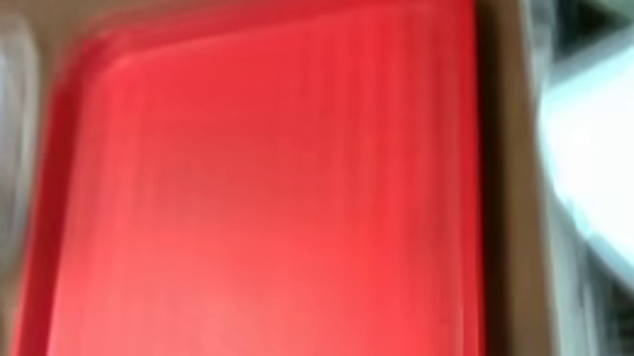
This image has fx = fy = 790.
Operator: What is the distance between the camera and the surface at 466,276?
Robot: The surface at 466,276 is at a depth of 41.7 cm.
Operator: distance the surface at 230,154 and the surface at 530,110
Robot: The Euclidean distance from the surface at 230,154 to the surface at 530,110 measures 19.3 cm.
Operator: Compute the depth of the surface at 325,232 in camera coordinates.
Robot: The surface at 325,232 appears at a camera distance of 47.0 cm.
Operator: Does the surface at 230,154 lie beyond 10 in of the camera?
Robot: Yes
